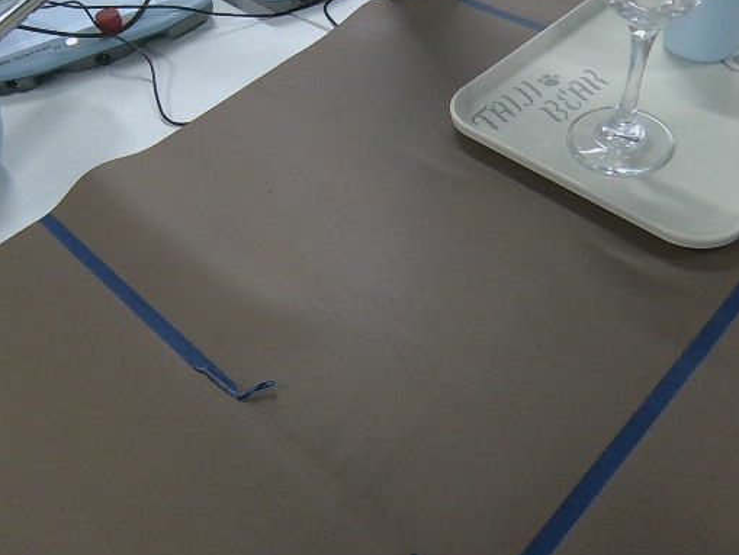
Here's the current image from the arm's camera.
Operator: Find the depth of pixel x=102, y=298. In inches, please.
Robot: Approximately 17 inches.
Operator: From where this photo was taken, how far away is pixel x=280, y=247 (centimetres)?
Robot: Approximately 44 centimetres.
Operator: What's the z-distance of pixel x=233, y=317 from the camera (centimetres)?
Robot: Approximately 41 centimetres.
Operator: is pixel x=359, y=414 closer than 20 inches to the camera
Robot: Yes.
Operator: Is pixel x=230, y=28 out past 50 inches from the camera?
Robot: No.
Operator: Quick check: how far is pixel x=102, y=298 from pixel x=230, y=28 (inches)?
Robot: Approximately 20 inches.
